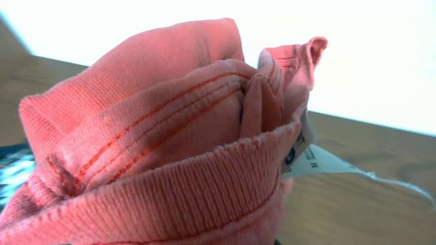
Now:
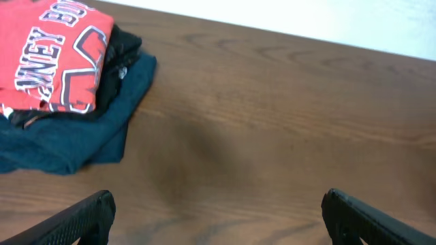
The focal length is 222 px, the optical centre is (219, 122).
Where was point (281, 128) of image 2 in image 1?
out of view
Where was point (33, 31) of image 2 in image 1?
out of view
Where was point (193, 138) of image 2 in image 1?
out of view
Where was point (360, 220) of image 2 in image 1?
on the gripper
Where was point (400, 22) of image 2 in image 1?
out of view
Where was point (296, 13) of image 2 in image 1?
[416, 110]
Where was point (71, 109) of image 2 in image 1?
out of view
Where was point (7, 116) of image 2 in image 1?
out of view
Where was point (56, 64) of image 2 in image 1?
out of view
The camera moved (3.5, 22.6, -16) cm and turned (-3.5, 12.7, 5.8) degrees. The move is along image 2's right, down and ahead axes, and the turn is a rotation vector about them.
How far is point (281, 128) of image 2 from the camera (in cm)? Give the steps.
Same point in image 1: out of view, so can't triangulate
Depth by eye ~ 48.0 cm
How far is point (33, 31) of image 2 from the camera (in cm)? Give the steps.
Same point in image 1: out of view, so can't triangulate
Depth by eye ~ 31.1 cm
